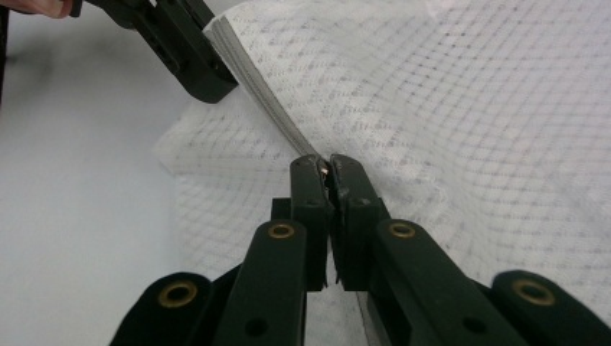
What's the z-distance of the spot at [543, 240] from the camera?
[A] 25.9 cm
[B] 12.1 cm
B
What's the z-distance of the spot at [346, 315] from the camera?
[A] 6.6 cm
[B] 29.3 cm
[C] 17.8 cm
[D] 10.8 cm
D
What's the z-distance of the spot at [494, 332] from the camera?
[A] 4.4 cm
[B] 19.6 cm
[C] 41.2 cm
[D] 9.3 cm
A
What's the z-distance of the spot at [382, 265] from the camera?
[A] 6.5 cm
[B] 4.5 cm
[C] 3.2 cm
A
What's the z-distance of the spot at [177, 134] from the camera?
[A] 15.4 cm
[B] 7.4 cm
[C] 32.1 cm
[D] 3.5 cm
A
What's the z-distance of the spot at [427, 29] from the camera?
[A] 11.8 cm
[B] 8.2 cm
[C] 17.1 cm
C
